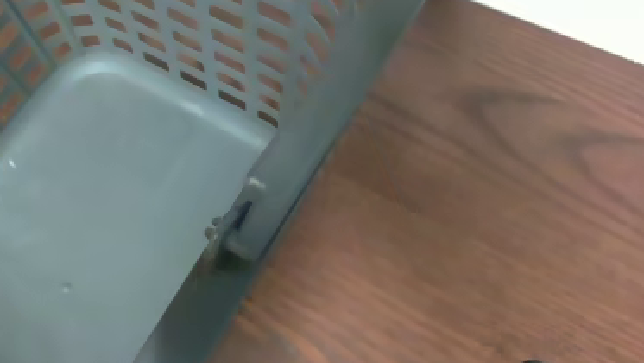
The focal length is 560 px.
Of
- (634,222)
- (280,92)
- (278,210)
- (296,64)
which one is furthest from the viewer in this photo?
(634,222)

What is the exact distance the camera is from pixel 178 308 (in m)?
0.15

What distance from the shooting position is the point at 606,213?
1.533 ft

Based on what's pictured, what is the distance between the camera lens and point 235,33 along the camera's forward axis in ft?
1.15

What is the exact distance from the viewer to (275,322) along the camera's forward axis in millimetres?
420

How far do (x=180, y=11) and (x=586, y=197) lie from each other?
344 mm

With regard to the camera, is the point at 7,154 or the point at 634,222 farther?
the point at 634,222

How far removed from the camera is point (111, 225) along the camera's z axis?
420mm

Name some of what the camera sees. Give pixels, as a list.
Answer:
- grey mesh basket [47,140]

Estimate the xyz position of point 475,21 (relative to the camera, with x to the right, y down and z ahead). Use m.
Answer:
(0.137, -0.144, 0.528)

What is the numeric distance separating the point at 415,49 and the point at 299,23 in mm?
229

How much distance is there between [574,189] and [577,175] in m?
0.01

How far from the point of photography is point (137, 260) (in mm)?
413

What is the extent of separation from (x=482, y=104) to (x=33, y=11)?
1.205ft

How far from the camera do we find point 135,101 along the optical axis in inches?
17.73

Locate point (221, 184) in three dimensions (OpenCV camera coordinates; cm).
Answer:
(-8.0, 0.2, 43.6)

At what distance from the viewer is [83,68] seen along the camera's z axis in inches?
17.67

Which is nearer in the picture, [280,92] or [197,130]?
[280,92]
